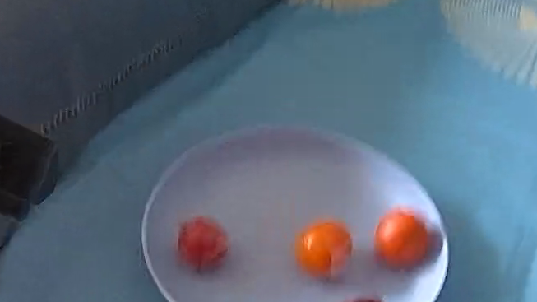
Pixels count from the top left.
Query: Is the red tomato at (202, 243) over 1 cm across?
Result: yes
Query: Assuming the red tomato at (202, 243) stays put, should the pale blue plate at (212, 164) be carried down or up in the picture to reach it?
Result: down
